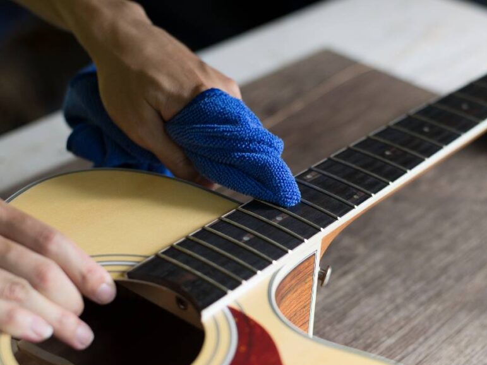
[request] What's the distance to the sound hole at (116, 350) from the camera position (millimetres)? No need to be exact.
[reply] 694
[request] Who's closer to the camera, the surface at (71, 300) or the fretboard at (345, 182)?
[reply] surface at (71, 300)
[request] Estimate the distance between the camera and the folded cloth at (198, 137). [millimetres] No need to be exact.
[reply] 733
[request] From where this photo was taken, how far away is the surface at (321, 190) (millimetres)? No need to be exact.
[reply] 740
[request] What's the depth of the surface at (197, 276) in this frame (millimetres)? No need to be exact.
[reply] 658
